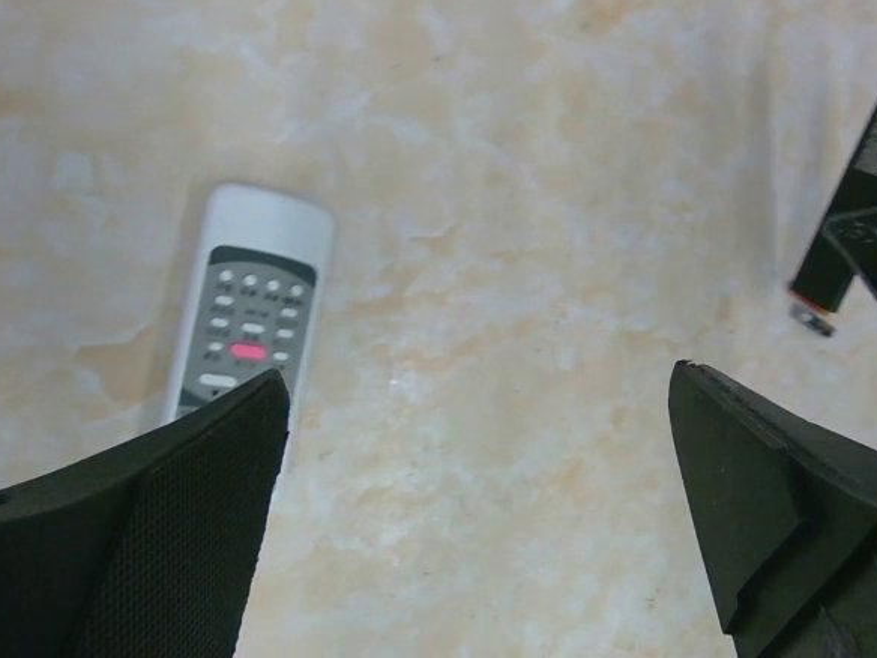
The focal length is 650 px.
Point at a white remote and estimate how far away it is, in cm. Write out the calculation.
Position in the image: (263, 253)
Endpoints: (186, 299), (314, 324)
Size in the image = √((314 - 186)² + (324 - 299)²) = 130 px
True size ≈ 5.2 cm
Distance from the camera = focal length · true size / size in the image = 650 · 5.2 / 130 = 26.0 cm
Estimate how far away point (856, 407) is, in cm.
51.3
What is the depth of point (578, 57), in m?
0.374
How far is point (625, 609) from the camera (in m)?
0.397
